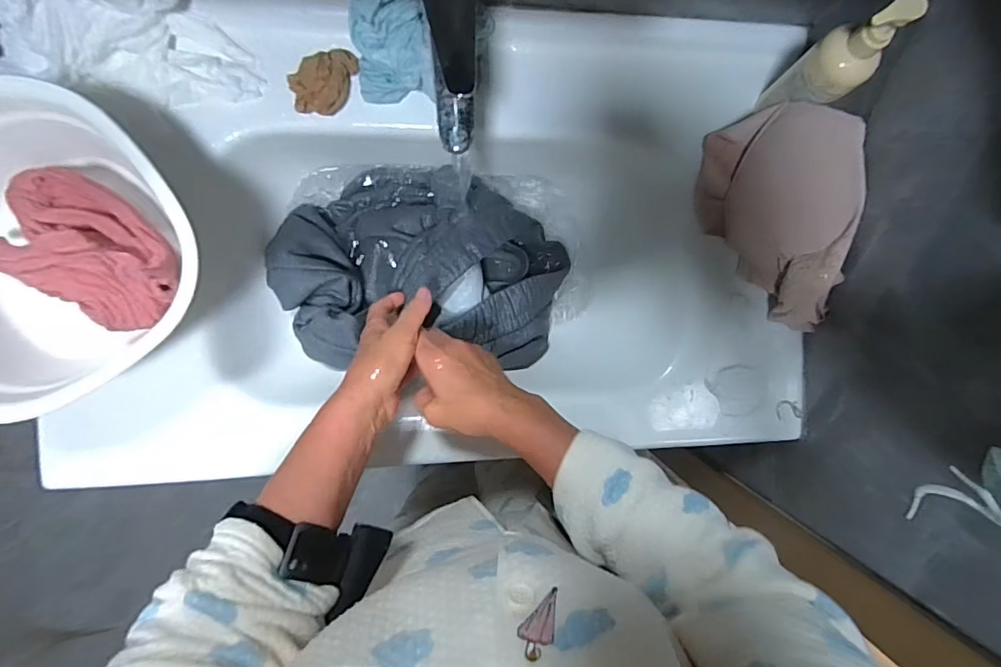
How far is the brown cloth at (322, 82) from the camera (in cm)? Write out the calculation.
Opposite edges: (288, 75), (356, 74)
Actual size ≈ 6.7 cm
Size in pixels = sqrt((356 - 288)^2 + (75 - 74)^2) = 68 px
Focal length ≈ 500 px
Distance from the camera = focal length * actual size / size in pixels = 500 * 6.7 / 68 = 49.3 cm
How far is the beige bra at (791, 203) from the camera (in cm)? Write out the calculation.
Opposite edges: (794, 102), (795, 330)
Actual size ≈ 24.2 cm
Size in pixels = sqrt((795 - 794)^2 + (330 - 102)^2) = 228 px
Distance from the camera = focal length * actual size / size in pixels = 500 * 24.2 / 228 = 53.1 cm
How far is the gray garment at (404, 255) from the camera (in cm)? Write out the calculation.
Opposite edges: (264, 263), (572, 263)
Actual size ≈ 35.1 cm
Size in pixels = 572 - 264 = 308 px
Distance from the camera = focal length * actual size / size in pixels = 500 * 35.1 / 308 = 57.0 cm
